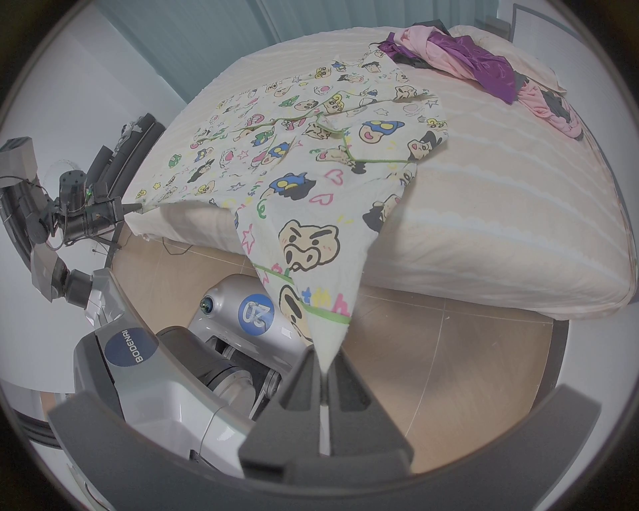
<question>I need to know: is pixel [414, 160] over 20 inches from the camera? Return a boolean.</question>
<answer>False</answer>
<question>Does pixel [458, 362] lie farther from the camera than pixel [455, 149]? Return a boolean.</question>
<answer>True</answer>
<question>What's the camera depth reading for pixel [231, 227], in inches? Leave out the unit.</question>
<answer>10.7</answer>
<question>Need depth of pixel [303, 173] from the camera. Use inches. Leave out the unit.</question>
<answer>6.6</answer>
